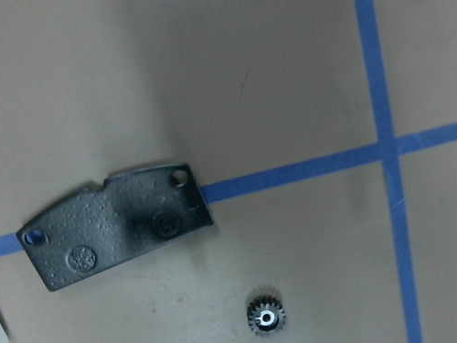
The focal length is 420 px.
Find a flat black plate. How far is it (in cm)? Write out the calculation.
Pixel: (117, 224)
Edges: (28, 256), (196, 184)
Apparent size = √((196 − 28)² + (256 − 184)²) = 183 px
Real size ≈ 9.1 cm
Distance = focal length × real size ÷ apparent size = 420 × 9.1 ÷ 183 = 20.9 cm
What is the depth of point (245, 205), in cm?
23.7
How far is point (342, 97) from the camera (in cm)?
23.2
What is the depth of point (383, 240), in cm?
25.8
